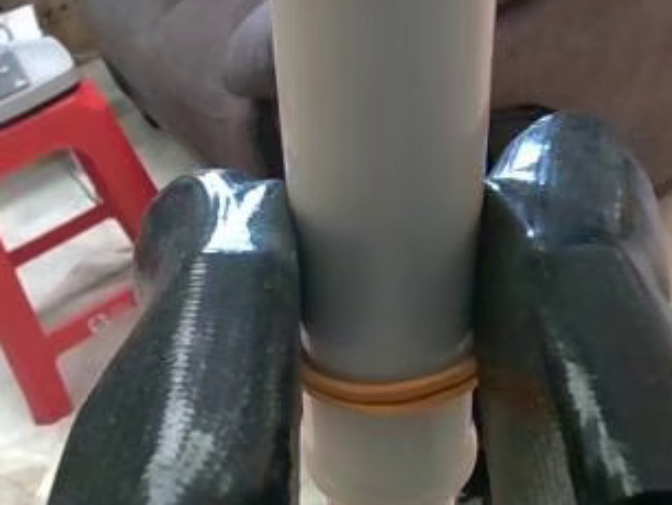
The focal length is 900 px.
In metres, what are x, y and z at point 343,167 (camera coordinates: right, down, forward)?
(0.001, -0.008, 0.083)

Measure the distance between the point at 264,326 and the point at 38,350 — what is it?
1.292m

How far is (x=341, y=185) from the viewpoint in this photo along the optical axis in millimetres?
84

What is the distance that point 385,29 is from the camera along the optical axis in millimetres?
74

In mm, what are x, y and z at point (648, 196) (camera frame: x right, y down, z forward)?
(34, -6, 98)

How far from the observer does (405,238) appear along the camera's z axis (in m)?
0.086

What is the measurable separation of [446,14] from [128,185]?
1.249 metres

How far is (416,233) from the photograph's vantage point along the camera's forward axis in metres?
0.086

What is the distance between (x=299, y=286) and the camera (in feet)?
0.288

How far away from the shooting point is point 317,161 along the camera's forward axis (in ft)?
0.278

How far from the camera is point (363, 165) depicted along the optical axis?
0.268 feet

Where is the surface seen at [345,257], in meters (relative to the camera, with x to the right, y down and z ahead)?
(0.001, 0.000, 0.089)

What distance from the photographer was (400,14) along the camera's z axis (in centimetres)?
7.4

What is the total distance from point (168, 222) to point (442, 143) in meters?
0.030

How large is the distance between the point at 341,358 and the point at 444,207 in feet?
0.072

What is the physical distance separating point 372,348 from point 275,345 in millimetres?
23

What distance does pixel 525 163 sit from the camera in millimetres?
94
